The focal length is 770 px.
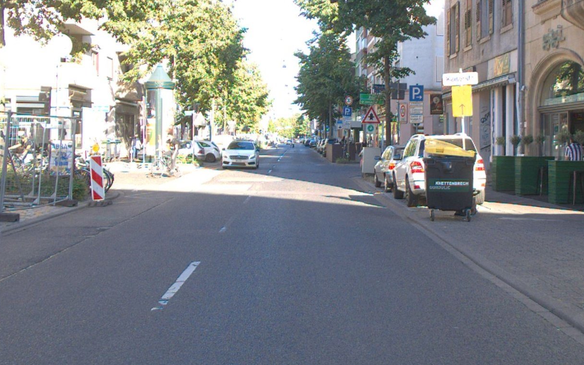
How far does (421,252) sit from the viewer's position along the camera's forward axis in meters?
11.2

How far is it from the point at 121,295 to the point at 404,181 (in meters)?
13.0

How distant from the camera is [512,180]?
23.2 meters

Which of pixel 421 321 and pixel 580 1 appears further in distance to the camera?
pixel 580 1

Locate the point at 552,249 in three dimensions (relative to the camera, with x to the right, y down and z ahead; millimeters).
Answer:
(3747, 917, 11087)

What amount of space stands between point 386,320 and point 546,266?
12.0 feet

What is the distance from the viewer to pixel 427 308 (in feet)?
24.1

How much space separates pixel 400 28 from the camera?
90.1 ft

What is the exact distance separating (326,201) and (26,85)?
2436 centimetres

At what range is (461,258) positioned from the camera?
10.7m

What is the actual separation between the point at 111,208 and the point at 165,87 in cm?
2428

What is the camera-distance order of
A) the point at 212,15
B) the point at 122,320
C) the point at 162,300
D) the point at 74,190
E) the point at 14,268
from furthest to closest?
the point at 212,15 → the point at 74,190 → the point at 14,268 → the point at 162,300 → the point at 122,320

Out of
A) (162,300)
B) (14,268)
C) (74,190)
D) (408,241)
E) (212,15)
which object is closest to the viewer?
(162,300)

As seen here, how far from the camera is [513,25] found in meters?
24.7

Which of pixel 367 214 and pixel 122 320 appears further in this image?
pixel 367 214

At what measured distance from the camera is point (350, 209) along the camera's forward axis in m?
18.1

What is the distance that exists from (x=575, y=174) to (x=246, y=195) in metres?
8.80

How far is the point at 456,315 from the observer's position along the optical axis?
7.09 m

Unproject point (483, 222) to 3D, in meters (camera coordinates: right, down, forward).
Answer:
(3.70, 0.73, 14.91)

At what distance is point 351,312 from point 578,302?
2.27 meters

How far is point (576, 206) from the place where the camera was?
17159 mm

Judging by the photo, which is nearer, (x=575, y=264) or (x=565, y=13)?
(x=575, y=264)

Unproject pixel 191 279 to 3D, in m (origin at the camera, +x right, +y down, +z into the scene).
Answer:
(-1.13, 1.03, 8.83)
